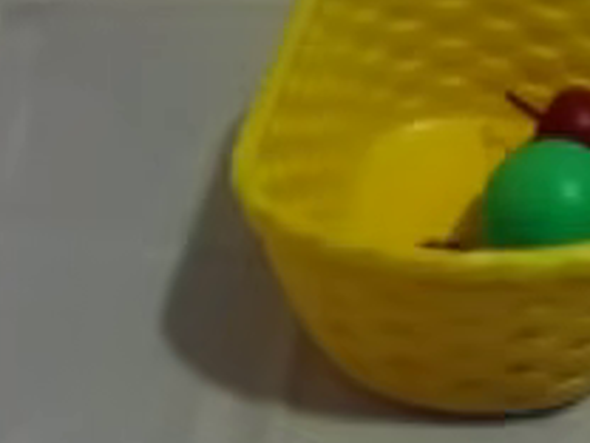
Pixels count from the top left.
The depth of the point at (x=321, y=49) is 54.6 cm.
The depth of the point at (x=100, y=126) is 65.2 cm.
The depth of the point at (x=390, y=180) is 57.6 cm.
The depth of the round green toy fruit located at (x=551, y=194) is 47.8 cm.
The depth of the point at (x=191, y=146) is 62.5 cm.
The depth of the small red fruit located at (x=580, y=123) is 53.6 cm.
